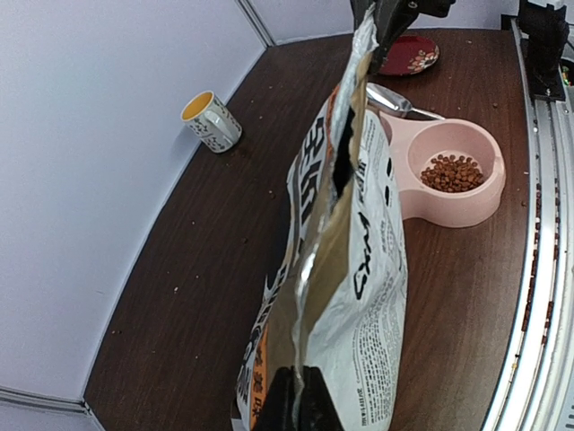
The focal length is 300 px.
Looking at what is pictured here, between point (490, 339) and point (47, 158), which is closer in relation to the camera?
point (490, 339)

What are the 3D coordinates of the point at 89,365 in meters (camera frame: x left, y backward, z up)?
(0.489, -0.550, -0.334)

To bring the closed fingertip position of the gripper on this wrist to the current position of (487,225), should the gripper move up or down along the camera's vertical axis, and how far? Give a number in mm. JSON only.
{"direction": "up", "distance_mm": 52}

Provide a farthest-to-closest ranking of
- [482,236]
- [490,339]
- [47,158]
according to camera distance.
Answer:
[47,158]
[482,236]
[490,339]

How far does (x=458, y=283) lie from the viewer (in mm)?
330

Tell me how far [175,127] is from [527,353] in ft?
2.653

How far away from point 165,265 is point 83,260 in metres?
0.197

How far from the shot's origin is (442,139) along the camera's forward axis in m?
0.400

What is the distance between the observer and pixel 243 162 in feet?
1.988

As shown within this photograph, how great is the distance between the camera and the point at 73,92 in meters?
0.457

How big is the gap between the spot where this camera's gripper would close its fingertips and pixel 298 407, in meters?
0.026

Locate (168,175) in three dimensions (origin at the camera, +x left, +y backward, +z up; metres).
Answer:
(0.314, -0.696, 0.123)

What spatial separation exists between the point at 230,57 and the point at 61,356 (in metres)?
0.896

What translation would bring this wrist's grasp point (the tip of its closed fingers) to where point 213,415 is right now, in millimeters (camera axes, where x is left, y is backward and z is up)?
(124, -288, -231)

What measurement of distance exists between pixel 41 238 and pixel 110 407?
1.218 feet

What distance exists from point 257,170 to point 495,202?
0.419 meters

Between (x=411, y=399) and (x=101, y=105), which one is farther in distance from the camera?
(x=101, y=105)

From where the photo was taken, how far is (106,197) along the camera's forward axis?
57.1 centimetres

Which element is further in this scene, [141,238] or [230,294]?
[141,238]

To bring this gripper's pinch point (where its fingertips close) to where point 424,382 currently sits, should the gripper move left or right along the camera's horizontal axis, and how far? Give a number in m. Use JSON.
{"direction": "right", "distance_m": 0.149}

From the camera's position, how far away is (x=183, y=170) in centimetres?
70.6

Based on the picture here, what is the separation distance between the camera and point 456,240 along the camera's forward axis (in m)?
0.355

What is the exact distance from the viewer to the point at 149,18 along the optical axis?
0.545 metres

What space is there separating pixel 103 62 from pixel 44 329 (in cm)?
58.8

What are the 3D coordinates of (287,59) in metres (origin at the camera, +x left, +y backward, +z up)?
(0.021, -0.746, 0.455)

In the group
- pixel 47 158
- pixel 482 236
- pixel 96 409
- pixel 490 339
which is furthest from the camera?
pixel 96 409

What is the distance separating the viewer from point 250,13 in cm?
77.1
